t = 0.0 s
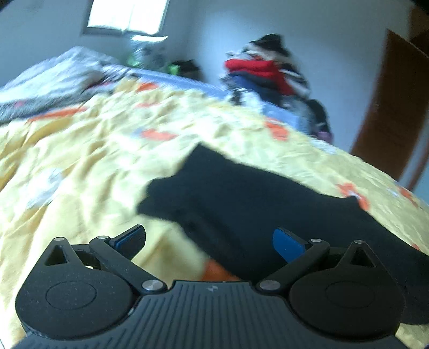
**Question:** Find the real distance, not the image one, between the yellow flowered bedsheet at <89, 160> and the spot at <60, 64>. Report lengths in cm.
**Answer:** 83.1 cm

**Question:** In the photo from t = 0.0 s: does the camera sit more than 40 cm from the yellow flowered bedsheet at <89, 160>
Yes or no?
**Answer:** no

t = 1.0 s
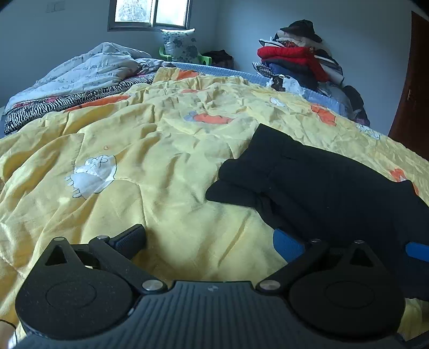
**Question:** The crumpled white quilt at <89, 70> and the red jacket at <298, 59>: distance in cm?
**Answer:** 157.0 cm

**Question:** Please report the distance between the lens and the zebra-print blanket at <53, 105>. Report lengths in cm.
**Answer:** 47.6 cm

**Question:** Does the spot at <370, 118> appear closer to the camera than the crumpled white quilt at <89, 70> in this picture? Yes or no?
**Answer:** no

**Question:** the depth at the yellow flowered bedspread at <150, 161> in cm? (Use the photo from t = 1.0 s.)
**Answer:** 21.8 cm

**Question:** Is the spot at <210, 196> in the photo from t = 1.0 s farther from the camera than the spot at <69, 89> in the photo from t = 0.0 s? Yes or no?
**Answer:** no

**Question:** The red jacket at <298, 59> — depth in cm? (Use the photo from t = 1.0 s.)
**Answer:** 137.4 cm

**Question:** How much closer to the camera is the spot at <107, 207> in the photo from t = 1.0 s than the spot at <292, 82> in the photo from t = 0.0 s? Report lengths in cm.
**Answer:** 156.7 cm

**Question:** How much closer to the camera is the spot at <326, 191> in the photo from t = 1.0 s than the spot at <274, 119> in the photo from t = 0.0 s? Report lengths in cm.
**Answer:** 53.4 cm

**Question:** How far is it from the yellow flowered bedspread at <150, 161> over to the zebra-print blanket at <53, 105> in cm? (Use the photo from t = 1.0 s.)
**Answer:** 57.4 cm

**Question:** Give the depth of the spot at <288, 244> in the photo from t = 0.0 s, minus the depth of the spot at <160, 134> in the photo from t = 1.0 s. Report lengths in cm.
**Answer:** -17.0 cm

